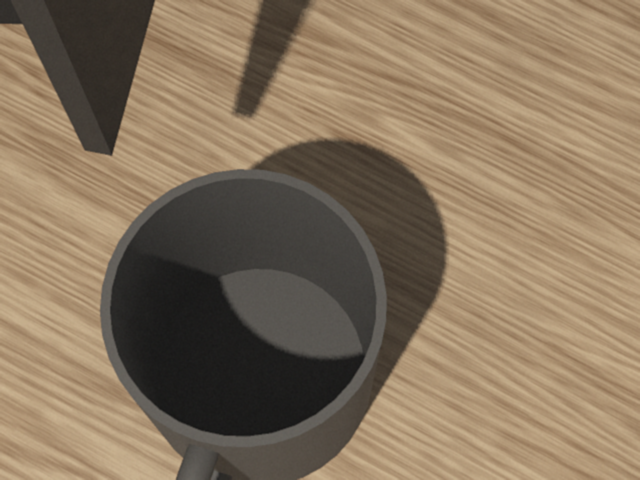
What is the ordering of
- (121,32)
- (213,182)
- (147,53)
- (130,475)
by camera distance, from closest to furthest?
1. (121,32)
2. (213,182)
3. (130,475)
4. (147,53)

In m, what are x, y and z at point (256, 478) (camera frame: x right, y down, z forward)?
(-0.022, 0.082, 0.427)

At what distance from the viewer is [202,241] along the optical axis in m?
0.425

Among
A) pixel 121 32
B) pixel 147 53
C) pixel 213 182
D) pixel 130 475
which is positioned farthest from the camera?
pixel 147 53

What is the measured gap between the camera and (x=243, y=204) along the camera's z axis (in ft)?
1.315

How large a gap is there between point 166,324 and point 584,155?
17.7cm

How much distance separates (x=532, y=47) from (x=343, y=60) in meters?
0.078

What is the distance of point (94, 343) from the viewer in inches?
18.43

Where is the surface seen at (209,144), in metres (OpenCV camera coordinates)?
(-0.044, -0.038, 0.493)

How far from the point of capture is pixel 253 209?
405 millimetres

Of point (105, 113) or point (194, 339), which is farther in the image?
point (194, 339)

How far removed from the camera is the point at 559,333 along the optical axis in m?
0.470

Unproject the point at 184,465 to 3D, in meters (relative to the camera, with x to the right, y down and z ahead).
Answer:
(-0.040, 0.067, 0.366)

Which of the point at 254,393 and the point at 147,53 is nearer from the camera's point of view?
the point at 254,393

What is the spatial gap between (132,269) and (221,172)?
0.042m

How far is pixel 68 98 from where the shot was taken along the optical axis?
0.311 meters

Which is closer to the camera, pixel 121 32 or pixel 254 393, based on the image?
pixel 121 32

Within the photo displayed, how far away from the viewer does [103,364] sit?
18.34 inches

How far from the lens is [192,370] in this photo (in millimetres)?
461

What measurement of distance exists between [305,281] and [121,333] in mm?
104

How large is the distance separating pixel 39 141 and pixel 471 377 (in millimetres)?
194

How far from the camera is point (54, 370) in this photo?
1.526 feet

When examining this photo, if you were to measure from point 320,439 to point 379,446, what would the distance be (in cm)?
7.7
